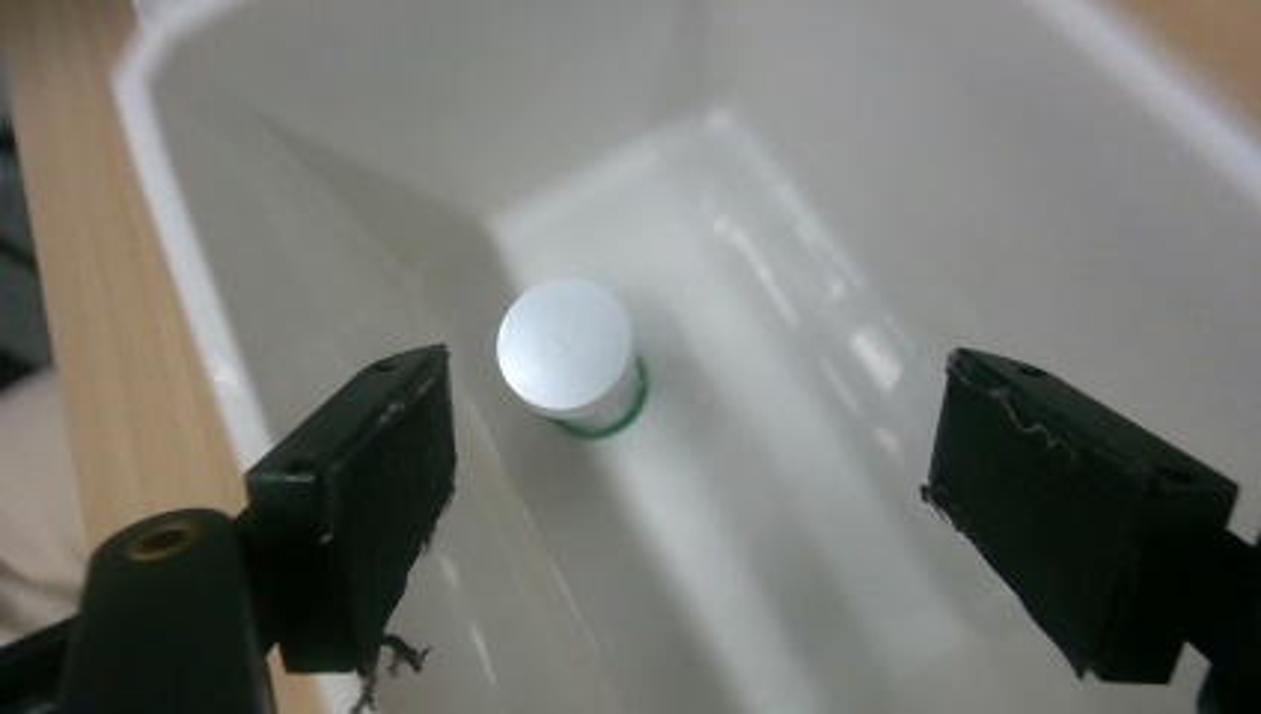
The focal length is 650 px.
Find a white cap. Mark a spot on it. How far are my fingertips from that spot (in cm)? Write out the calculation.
Where the fingertips would meet: at (680, 394), depth ≈ 11.2 cm
White cap: at (566, 349), depth ≈ 20.0 cm
Forward = object depth − fingertip depth = 20.0 − 11.2 = 8.8 cm
Right of the fingertips ≈ -2.8 cm
Down from the fingertips ≈ -0.9 cm
Total distance = √(forward² + right² + down²) = √(8.8² + (-2.8)² + (-0.9)²) = 9.3 cm
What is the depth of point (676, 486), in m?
0.234
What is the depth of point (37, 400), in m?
0.358
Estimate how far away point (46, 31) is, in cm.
34.5
